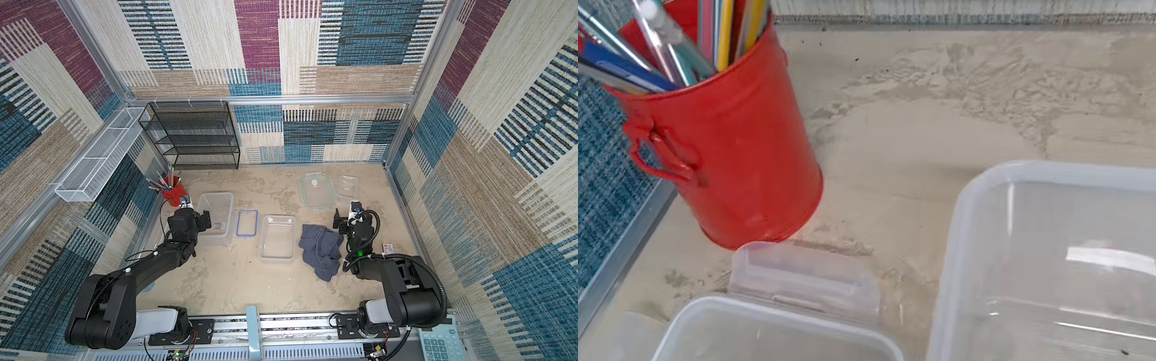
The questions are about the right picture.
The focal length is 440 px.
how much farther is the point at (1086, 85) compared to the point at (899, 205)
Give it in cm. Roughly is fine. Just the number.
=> 5
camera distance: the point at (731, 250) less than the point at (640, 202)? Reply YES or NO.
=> YES
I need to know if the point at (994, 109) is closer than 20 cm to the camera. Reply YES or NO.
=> NO
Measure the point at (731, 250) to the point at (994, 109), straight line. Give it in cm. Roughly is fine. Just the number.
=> 21
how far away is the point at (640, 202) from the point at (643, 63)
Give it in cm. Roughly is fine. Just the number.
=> 18
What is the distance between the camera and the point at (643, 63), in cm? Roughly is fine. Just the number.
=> 22
